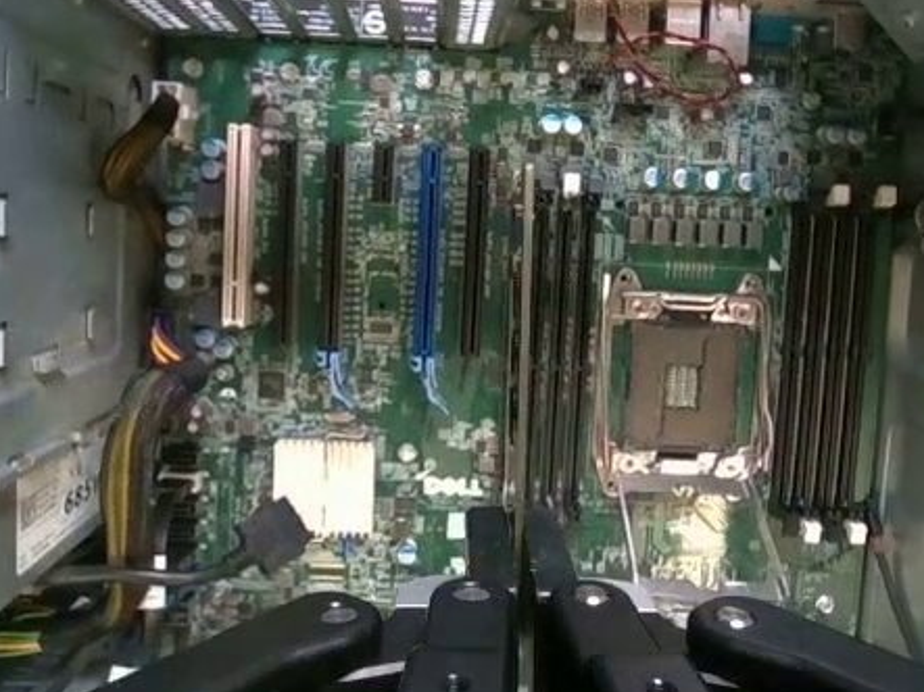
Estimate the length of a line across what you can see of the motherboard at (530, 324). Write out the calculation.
True size ≈ 31.6 cm
Edges: (155, 328), (879, 321)
Size in the image = √((879 - 155)² + (328 - 321)²) = 724 px
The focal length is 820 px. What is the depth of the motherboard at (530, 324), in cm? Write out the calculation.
Depth = focal length · true size / size in the image = 820 · 31.6 / 724 = 35.8 cm
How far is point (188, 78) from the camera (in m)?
0.358
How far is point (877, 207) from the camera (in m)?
0.356
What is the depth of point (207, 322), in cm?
36.1
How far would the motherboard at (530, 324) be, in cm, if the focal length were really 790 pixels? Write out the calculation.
Depth = focal length · true size / size in the image = 790 · 31.6 / 724 = 34.5 cm
